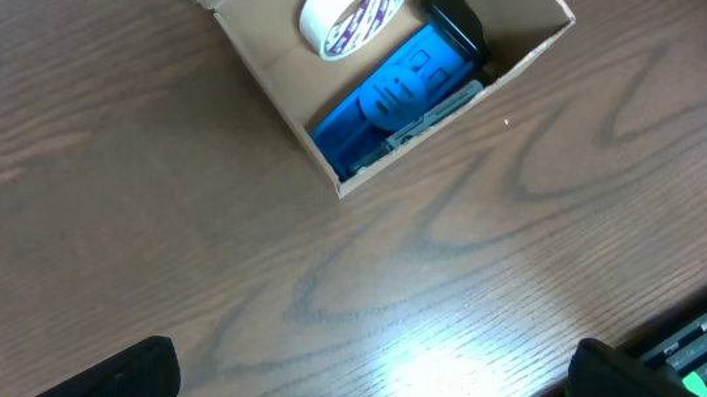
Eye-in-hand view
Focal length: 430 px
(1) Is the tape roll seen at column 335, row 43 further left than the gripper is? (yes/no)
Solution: yes
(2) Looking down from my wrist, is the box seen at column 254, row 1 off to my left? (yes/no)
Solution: yes
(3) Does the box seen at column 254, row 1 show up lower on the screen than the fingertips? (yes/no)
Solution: no
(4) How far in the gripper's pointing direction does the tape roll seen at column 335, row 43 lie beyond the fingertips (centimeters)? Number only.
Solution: 28.3
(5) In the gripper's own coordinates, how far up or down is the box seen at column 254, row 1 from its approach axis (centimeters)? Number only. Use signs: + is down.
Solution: -7.3
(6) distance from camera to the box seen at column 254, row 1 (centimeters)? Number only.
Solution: 28.2
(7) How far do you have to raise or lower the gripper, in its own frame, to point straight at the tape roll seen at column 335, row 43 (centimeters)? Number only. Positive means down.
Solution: -4.3
